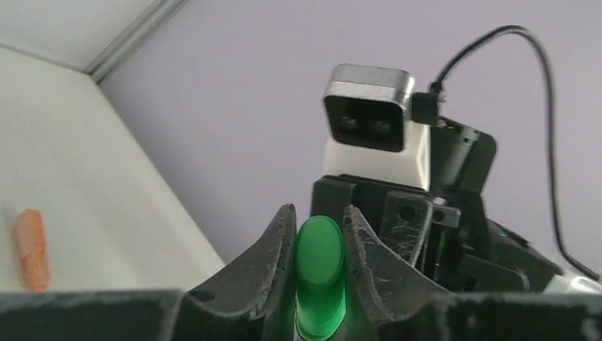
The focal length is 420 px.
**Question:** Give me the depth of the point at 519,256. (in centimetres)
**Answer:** 28.4 centimetres

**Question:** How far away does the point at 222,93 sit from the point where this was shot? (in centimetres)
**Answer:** 79.1 centimetres

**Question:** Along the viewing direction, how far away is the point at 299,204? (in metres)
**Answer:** 0.741 metres

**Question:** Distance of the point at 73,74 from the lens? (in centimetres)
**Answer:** 71.4 centimetres

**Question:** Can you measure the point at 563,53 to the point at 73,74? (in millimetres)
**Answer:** 801 millimetres

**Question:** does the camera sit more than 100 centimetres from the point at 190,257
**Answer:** No

